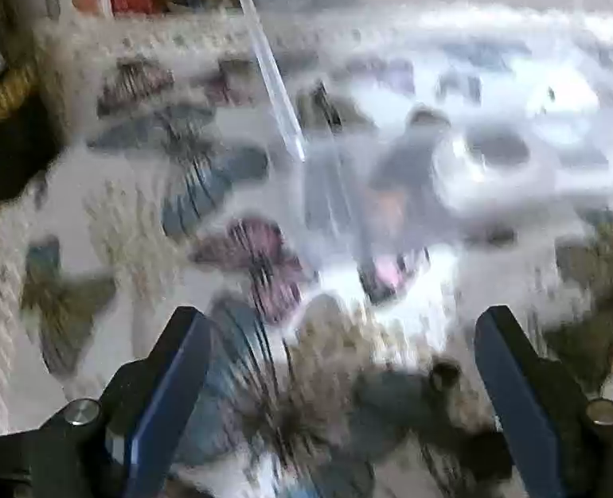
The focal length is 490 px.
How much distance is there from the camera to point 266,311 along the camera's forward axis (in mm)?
189

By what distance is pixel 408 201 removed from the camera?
178mm

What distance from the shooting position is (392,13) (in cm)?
30.5

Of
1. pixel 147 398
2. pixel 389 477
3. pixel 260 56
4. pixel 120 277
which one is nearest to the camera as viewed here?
pixel 147 398

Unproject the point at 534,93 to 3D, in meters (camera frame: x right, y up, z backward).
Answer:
(0.156, 0.104, -0.298)

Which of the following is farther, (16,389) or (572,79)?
(572,79)

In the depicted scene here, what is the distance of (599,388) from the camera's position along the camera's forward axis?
16.8 centimetres

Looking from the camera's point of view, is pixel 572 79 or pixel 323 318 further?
pixel 572 79

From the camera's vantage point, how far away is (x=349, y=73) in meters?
0.299

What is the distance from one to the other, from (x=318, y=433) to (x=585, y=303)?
12.9 centimetres

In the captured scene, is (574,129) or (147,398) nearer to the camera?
(147,398)

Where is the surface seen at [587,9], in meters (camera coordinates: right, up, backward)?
(0.206, 0.172, -0.286)

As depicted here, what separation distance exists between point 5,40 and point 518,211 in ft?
0.826

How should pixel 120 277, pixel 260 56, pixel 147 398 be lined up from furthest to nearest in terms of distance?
pixel 120 277 > pixel 260 56 > pixel 147 398

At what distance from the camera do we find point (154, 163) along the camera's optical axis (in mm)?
234

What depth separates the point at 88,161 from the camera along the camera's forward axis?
0.231 m

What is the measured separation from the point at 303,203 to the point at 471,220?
0.079m

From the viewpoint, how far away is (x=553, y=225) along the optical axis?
21.8 cm

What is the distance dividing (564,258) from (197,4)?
0.258m

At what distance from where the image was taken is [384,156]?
0.155 meters

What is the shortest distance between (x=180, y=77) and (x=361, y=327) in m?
0.184

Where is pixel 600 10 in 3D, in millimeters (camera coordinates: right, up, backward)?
(208, 165, -271)

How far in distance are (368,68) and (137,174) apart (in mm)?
167
